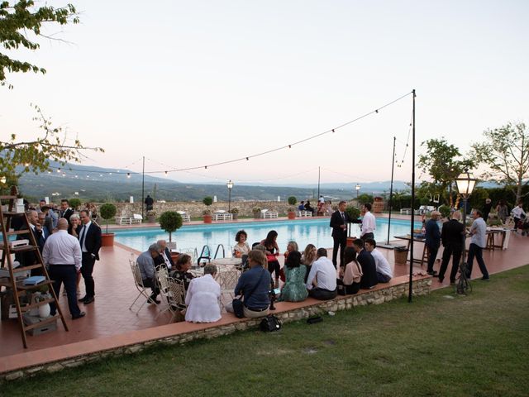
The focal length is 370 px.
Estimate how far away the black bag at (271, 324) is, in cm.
480.5
